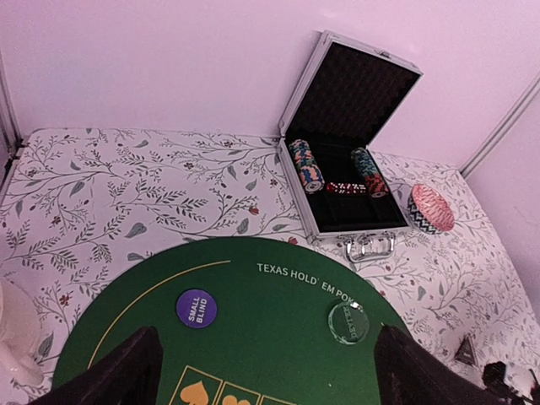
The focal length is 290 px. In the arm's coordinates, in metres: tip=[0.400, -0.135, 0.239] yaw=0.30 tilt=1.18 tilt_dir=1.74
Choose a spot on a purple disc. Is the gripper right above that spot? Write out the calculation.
Purple disc: at (196, 305)
Going straight down, the gripper lands at: (201, 381)
Offset right in the image ≈ -0.014 m
Offset up in the image ≈ 0.087 m
Image right, in the arm's axes = (cos(yaw), sin(yaw)) = (cos(0.30), sin(0.30)) = (0.955, 0.296)
Image up, in the arm's axes = (-sin(yaw), cos(yaw)) = (-0.296, 0.955)
Move = offset right * image right + offset up * image up = -0.014 * (0.955, 0.296) + 0.087 * (-0.296, 0.955) = (-0.039, 0.079) m
Target = tip + move = (0.400, -0.135) + (-0.039, 0.079) = (0.361, -0.056) m
Distance to move = sqrt((-0.039)^2 + 0.079^2) = 0.088 m
Lined up (within 0.02 m)? 0.088 >= 0.02, so no
